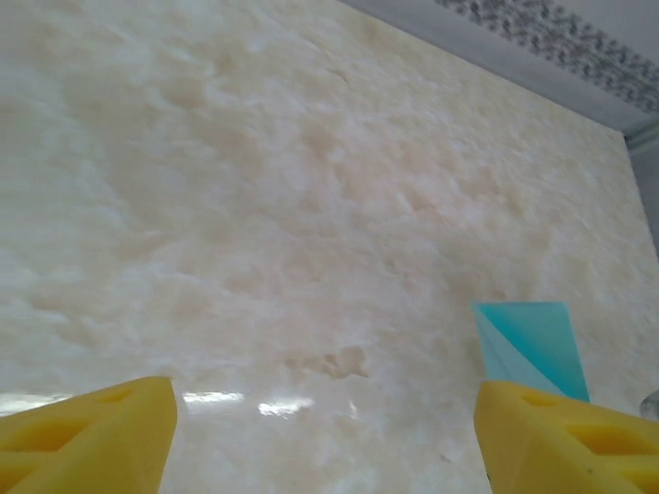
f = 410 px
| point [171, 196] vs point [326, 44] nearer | Point [171, 196] |
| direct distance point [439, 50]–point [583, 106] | 329 millimetres |
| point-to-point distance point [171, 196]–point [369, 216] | 188 millimetres |
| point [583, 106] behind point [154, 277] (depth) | 396 millimetres |
